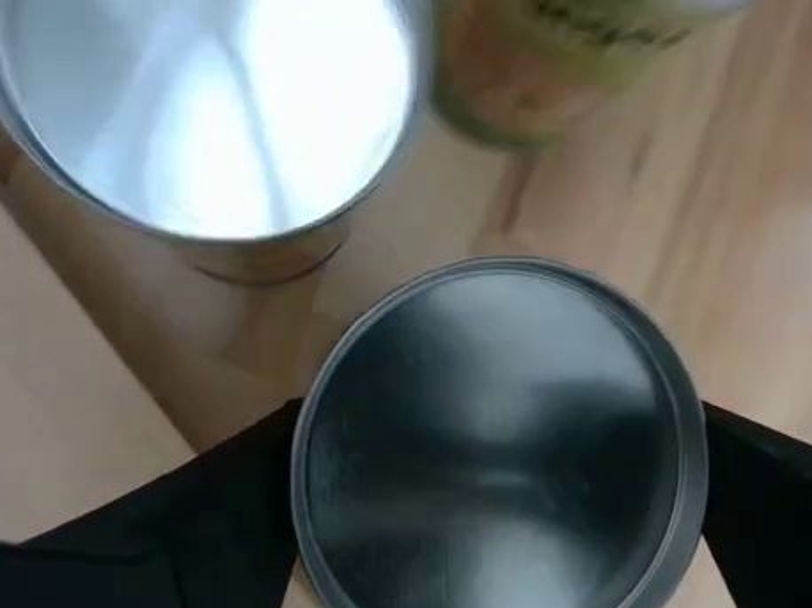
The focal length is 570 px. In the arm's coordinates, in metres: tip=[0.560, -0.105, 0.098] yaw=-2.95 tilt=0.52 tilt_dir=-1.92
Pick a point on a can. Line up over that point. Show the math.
Can: pixel (500, 445)
Where the gripper would land: (505, 420)
Offset right in the picture ≈ -0.008 m
Offset up in the picture ≈ -0.003 m
Picture right, in the arm's axes = (cos(yaw), sin(yaw)) = (cos(-2.95), sin(-2.95)) = (-0.982, -0.190)
Picture up, in the arm's axes = (-sin(yaw), cos(yaw)) = (0.190, -0.982)
Move = offset right × picture right + offset up × picture up = -0.008 × (-0.982, -0.190) + (-0.003) × (0.190, -0.982) = (0.007, 0.004) m
Target = tip + move = (0.560, -0.105) + (0.007, 0.004) = (0.567, -0.101) m
Distance to move = √(0.007² + 0.004²) = 0.008 m
Lined up before moving (within 0.02 m)? 0.008 < 0.02, so yes
